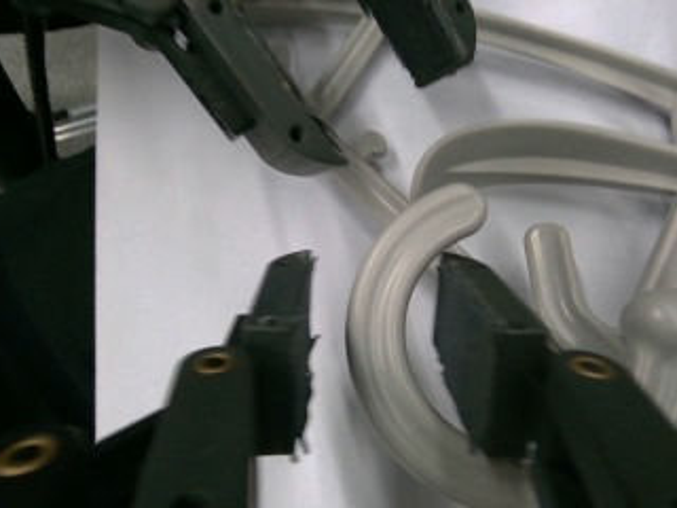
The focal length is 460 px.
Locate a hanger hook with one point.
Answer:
[390,307]

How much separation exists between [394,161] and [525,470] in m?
0.10

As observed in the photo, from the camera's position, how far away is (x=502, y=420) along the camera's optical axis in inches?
2.74

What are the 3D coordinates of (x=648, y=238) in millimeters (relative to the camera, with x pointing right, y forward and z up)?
(86, 129, 4)

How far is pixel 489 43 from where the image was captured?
0.16 m

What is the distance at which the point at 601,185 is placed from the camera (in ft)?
0.41

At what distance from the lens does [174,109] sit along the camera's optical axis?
6.88 inches

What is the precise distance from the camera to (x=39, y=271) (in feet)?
0.72

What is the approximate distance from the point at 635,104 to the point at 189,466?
163 millimetres

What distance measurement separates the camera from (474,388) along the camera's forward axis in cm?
7.6

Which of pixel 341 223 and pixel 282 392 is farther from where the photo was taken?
pixel 341 223

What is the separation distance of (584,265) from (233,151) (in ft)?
0.39

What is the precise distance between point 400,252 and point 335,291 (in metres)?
0.06

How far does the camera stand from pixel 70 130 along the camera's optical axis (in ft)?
3.69

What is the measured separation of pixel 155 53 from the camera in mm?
188

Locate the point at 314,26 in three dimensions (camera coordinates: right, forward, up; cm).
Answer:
(-0.9, 17.5, 8.7)

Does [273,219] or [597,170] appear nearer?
[597,170]

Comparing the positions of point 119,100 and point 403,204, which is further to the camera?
point 119,100
